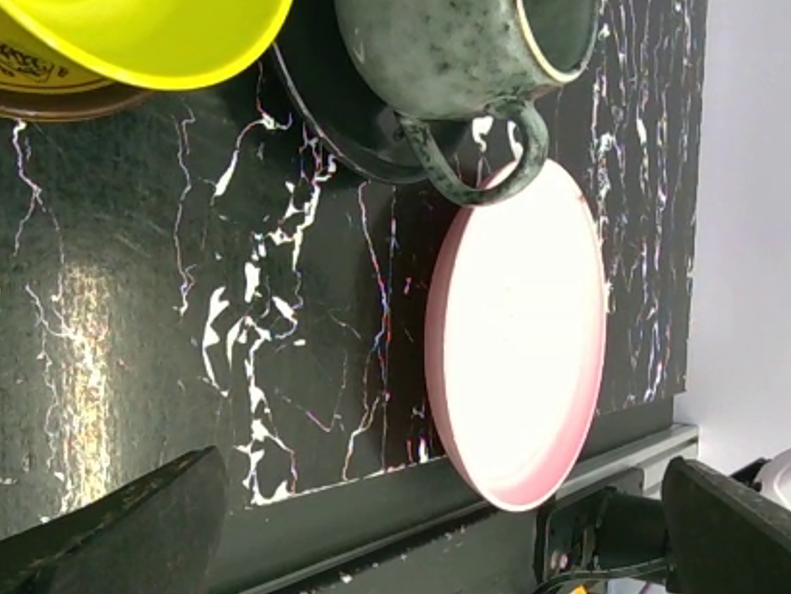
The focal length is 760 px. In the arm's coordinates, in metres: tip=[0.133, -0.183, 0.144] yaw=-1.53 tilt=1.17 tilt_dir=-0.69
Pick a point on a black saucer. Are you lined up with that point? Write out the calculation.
Black saucer: at (359, 128)
Where the gripper would land if it went straight down: (57, 409)
Gap right in the image ≈ 0.123 m
Gap up in the image ≈ 0.102 m
Image right, in the arm's axes = (cos(yaw), sin(yaw)) = (cos(-1.53), sin(-1.53)) = (0.041, -0.999)
Image up, in the arm's axes = (-sin(yaw), cos(yaw)) = (0.999, 0.041)
Move = gap right × image right + gap up × image up = 0.123 × (0.041, -0.999) + 0.102 × (0.999, 0.041) = (0.107, -0.119) m
New position = tip + move = (0.133, -0.183) + (0.107, -0.119) = (0.240, -0.302) m
Distance to move = √(0.107² + (-0.119)²) = 0.160 m
Lined up (within 0.02 m)? 0.160 ≥ 0.02, so no
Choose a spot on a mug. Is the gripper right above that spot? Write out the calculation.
Mug: at (465, 4)
Where the gripper would land if it went straight down: (57, 409)
Gap right in the image ≈ 0.103 m
Gap up in the image ≈ 0.133 m
Image right, in the arm's axes = (cos(yaw), sin(yaw)) = (cos(-1.53), sin(-1.53)) = (0.041, -0.999)
Image up, in the arm's axes = (-sin(yaw), cos(yaw)) = (0.999, 0.041)
Move = gap right × image right + gap up × image up = 0.103 × (0.041, -0.999) + 0.133 × (0.999, 0.041) = (0.137, -0.097) m
New position = tip + move = (0.133, -0.183) + (0.137, -0.097) = (0.270, -0.280) m
Distance to move = √(0.137² + (-0.097)²) = 0.168 m
Lined up (within 0.02 m)? 0.168 ≥ 0.02, so no
